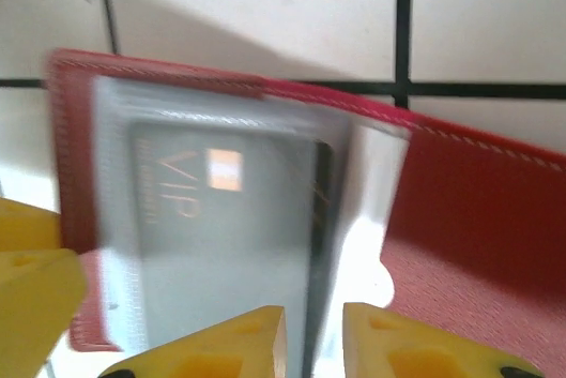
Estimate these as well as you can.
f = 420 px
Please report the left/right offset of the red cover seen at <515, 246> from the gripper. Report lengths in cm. 4.9 cm right
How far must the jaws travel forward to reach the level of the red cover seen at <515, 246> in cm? about 1.6 cm
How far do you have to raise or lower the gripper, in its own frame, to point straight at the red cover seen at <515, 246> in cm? 1.0 cm up
